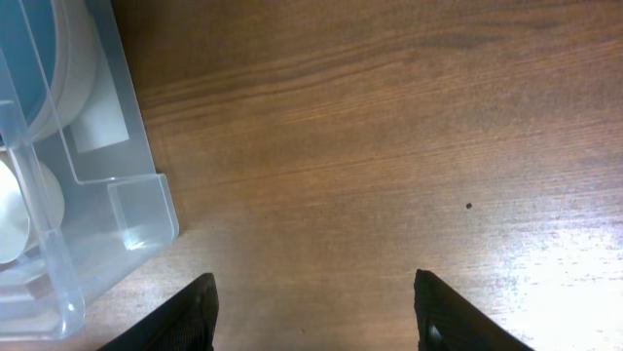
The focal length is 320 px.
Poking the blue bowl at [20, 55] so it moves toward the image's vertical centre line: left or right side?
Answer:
Left
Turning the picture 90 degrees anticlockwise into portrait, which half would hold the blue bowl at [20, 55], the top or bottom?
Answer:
Bottom
